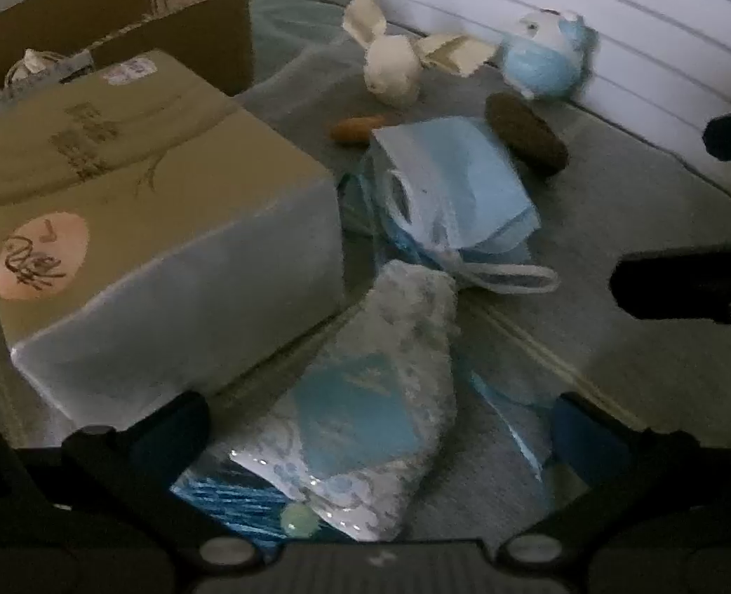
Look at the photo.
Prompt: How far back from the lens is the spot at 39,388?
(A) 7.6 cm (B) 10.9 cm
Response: B

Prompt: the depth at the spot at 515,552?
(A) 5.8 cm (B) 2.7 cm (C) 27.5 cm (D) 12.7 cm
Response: A

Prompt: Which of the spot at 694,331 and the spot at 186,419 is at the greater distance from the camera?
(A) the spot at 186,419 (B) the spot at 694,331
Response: B

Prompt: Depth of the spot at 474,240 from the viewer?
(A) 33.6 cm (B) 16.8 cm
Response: B

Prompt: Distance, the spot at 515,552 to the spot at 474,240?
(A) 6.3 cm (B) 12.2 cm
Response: B

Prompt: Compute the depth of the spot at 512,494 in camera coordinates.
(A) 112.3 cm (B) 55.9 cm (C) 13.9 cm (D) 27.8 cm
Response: C

